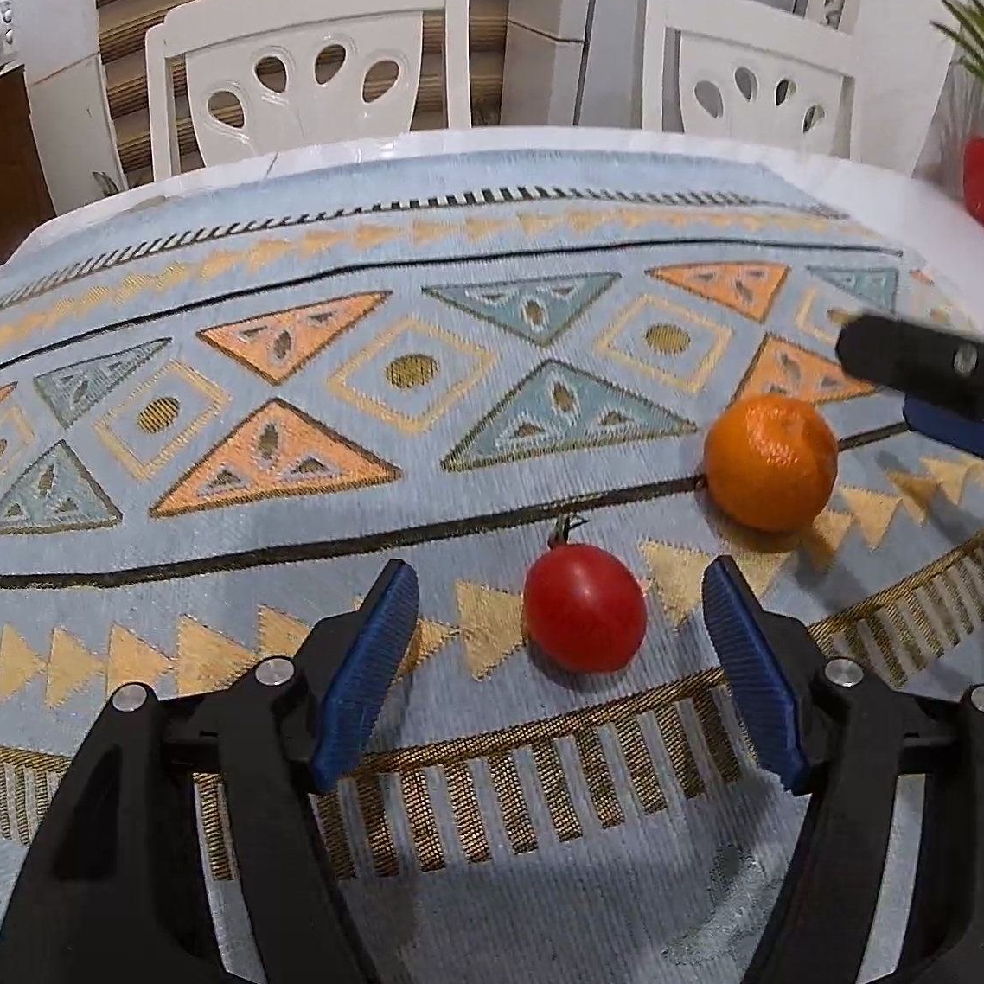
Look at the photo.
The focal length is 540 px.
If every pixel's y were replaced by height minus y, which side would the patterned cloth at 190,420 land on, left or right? left
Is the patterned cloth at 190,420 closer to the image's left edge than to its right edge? yes
